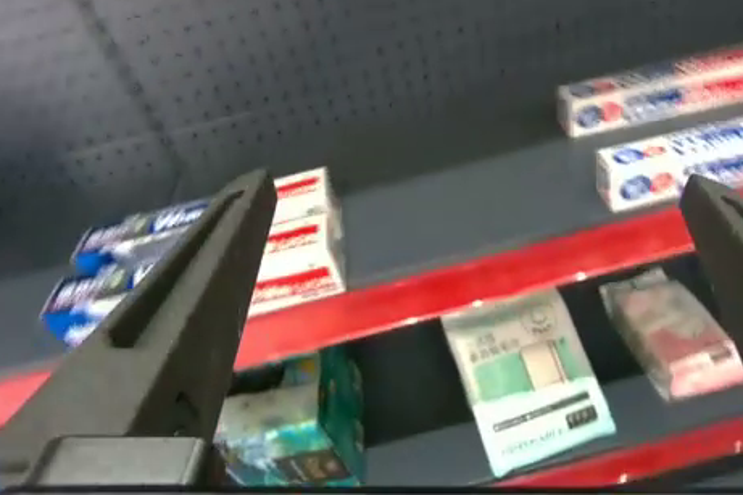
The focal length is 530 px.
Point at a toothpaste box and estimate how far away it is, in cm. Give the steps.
Position in the image: (718, 78)
Opposite edges: (661, 63), (672, 116)
Apparent size = √((672 − 661)² + (116 − 63)²) = 54 px
Actual size ≈ 5.6 cm
Distance from the camera = focal length × actual size ÷ apparent size = 530 × 5.6 ÷ 54 = 55.0 cm
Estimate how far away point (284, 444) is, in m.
0.59
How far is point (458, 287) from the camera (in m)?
0.43
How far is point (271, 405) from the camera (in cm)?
59.7
